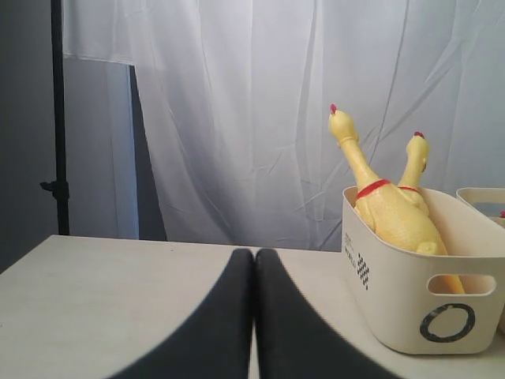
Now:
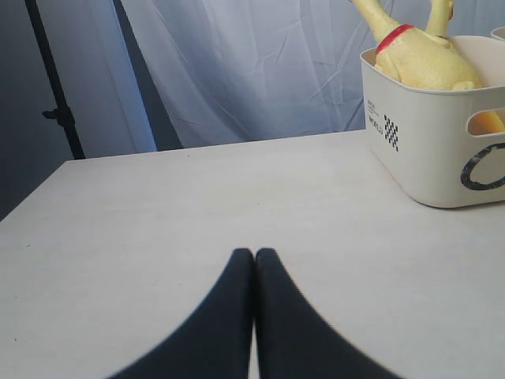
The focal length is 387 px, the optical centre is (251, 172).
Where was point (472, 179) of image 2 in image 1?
[429, 331]
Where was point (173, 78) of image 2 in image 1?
[171, 168]
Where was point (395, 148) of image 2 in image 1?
[365, 287]
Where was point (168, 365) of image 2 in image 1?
on the gripper
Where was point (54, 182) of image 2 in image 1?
[37, 257]
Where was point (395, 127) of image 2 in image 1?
[367, 268]
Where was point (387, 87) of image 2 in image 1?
[363, 231]
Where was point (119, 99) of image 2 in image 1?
[114, 175]
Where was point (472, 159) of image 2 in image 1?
[430, 313]
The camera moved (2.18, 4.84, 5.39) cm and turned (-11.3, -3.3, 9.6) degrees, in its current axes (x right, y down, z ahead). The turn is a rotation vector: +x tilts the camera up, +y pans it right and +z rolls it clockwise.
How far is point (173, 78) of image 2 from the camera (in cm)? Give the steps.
Match in image 1: (171, 168)
Lens distortion: small
With the camera's turn undone = (171, 168) rotated by (11.3, 3.3, -9.6) degrees = (187, 103)
Disparity in y = 103 - 78 = 25 px
Pixels from centre = 103 - 172 = -69 px
Depth = (focal length · move down - pixels from centre · move ahead) / disparity = (387 · 4.84 - (-69) · 5.39) / 25 = (1873.08 - (-371.91)) / 25 = 2244.99 / 25 = 89.8 cm
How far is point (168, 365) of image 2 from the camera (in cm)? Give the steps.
Match in image 1: it moves with the camera, so can't triangulate
Depth by eye ≈ 6.1 cm
